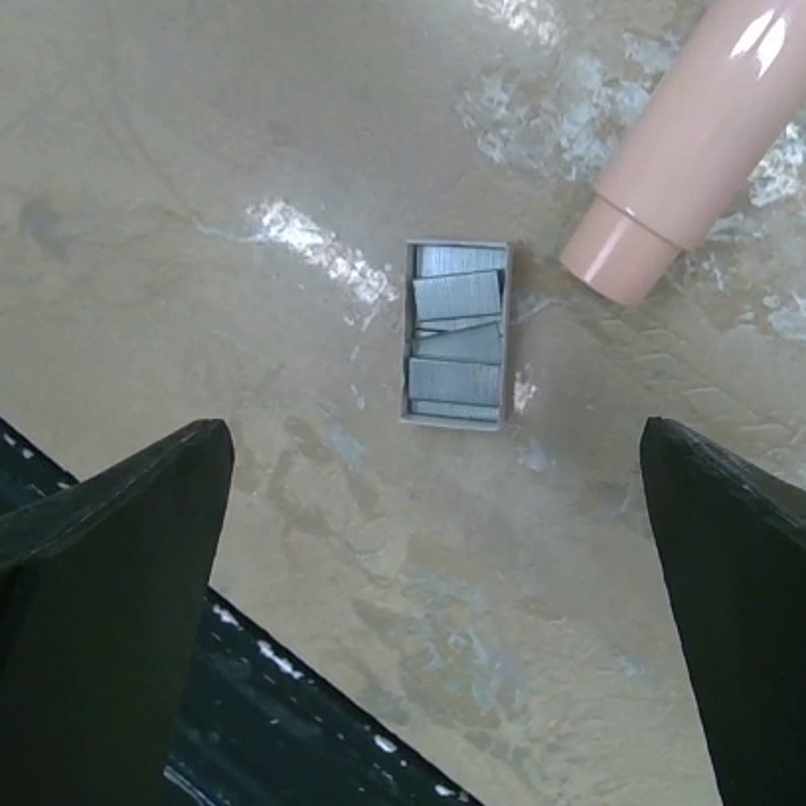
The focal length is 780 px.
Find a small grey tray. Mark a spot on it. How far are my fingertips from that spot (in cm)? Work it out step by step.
Where the fingertips would meet: pixel (433, 437), depth ≈ 14.9 cm
Small grey tray: pixel (431, 257), depth ≈ 22.7 cm
Ahead = object depth - fingertip depth = 22.7 - 14.9 = 7.8 cm
Right of the fingertips ≈ -0.1 cm
Down from the fingertips ≈ -4.3 cm
Distance = sqrt(ahead^2 + right^2 + down^2) = sqrt(7.8^2 + (-0.1)^2 + (-4.3)^2) = 8.9 cm
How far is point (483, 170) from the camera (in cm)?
22.6
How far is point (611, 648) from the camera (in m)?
0.235
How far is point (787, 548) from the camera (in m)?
0.087
